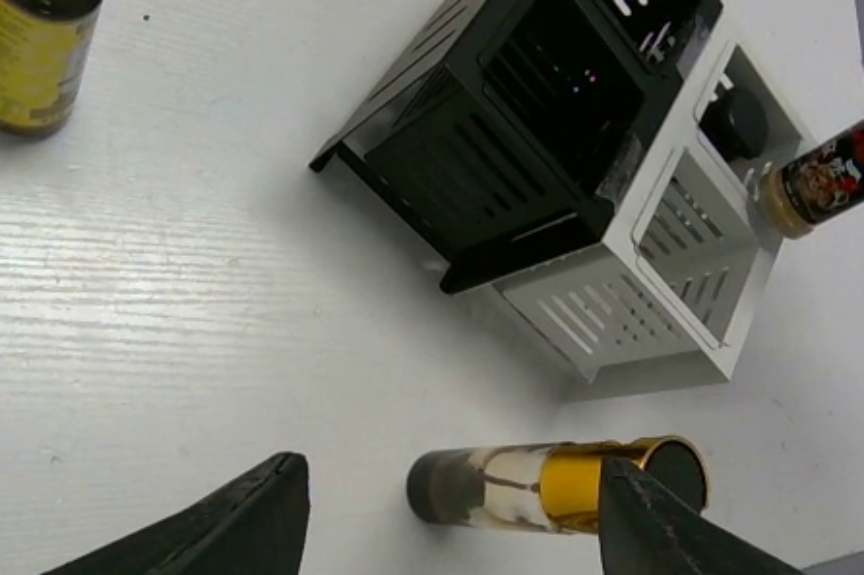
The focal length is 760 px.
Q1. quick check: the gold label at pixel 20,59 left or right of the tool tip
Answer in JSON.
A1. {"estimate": "left"}

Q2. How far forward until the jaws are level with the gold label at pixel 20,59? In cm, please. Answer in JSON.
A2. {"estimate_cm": 17.7}

